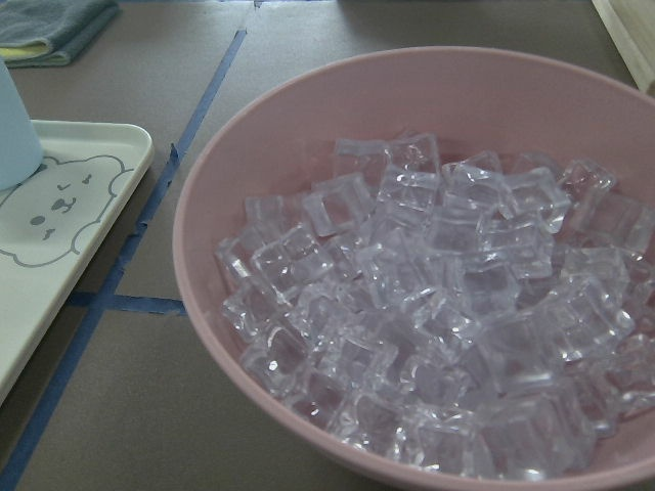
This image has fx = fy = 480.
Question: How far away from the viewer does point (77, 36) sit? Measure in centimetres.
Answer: ~46.5 centimetres

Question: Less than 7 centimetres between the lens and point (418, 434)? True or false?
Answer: false

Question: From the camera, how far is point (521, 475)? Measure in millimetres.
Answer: ~142 millimetres

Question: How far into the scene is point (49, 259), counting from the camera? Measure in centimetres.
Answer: ~28.6 centimetres

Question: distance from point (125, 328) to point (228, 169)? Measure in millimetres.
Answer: ~112 millimetres

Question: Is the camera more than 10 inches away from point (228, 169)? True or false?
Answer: false

